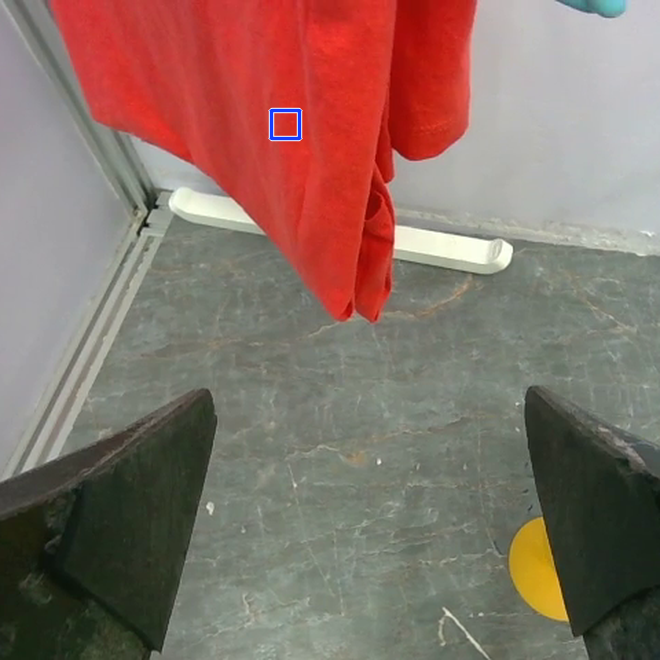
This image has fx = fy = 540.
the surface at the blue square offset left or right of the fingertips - Left 0.037 meters
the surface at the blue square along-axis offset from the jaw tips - 0.142 meters
